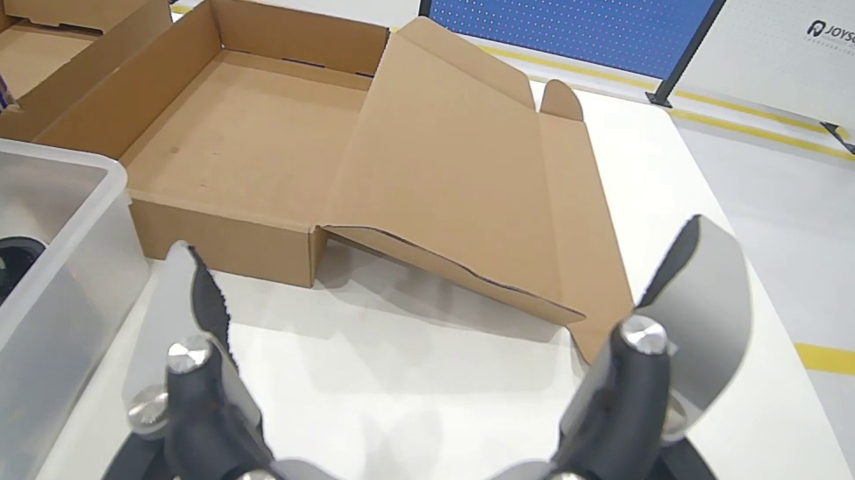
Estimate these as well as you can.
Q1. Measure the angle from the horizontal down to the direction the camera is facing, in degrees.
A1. 49

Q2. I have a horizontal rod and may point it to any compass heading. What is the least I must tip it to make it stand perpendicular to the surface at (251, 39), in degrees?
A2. 7

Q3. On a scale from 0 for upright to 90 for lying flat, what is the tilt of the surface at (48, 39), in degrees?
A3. 87

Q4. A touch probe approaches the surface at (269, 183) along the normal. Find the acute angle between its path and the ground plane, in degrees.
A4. 90

